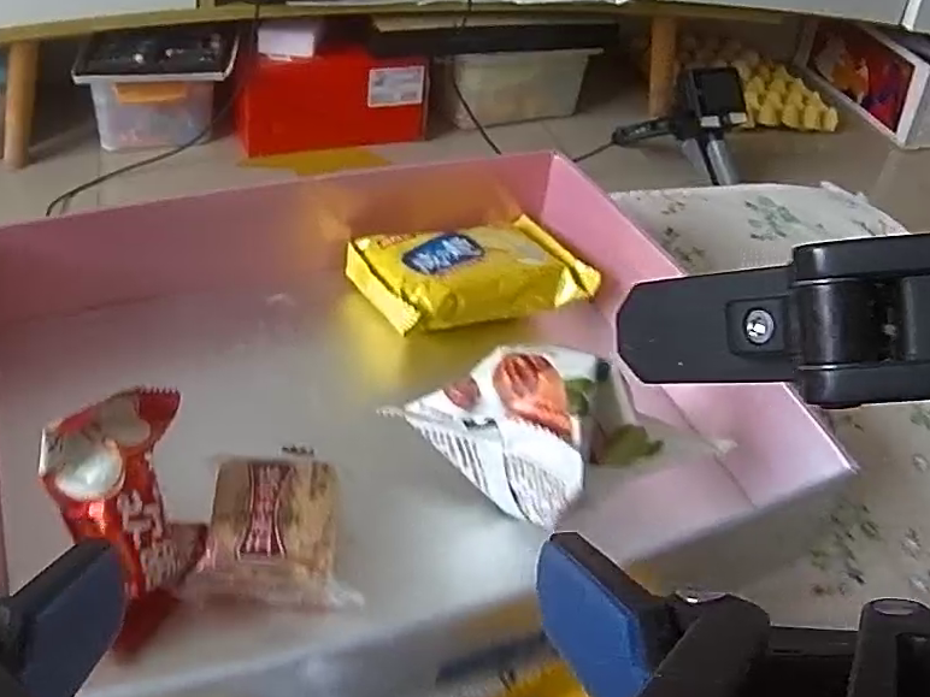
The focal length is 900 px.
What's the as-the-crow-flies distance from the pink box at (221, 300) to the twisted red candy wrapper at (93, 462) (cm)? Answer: 13.3 cm
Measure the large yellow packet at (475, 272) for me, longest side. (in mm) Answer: 88 mm
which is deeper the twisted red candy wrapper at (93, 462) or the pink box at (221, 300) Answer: the pink box
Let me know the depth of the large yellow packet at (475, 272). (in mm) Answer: 329 mm
